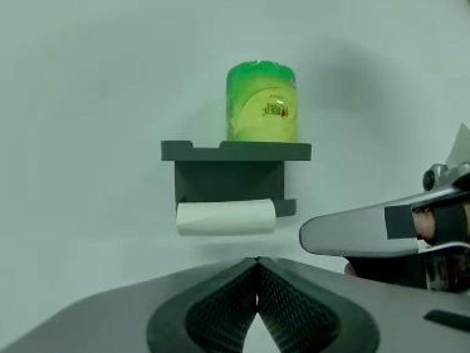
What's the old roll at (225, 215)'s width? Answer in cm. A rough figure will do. 3cm.
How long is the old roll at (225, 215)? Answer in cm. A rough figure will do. 10cm.
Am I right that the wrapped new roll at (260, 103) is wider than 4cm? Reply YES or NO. YES.
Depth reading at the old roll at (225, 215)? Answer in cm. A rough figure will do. 19cm.
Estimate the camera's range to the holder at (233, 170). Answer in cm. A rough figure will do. 28cm.
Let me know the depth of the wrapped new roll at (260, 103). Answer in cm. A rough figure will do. 20cm.
